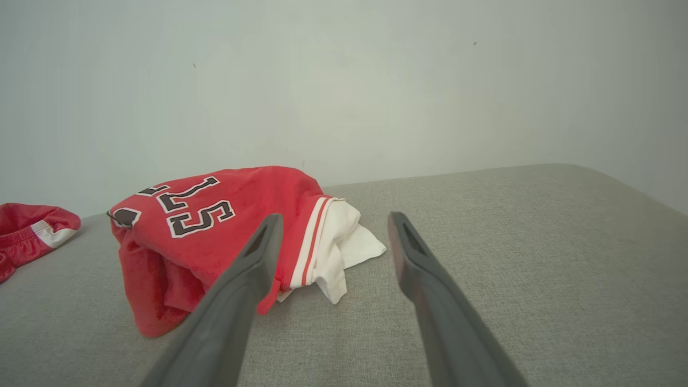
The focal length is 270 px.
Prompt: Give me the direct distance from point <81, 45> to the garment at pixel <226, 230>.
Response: 67.2 centimeters.

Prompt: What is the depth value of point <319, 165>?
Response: 63.6 centimeters.

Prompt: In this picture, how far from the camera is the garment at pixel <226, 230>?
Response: 23.7 centimeters.

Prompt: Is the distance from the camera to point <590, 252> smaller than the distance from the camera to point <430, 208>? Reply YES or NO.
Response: YES.

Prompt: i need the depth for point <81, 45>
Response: 55.1 centimeters.

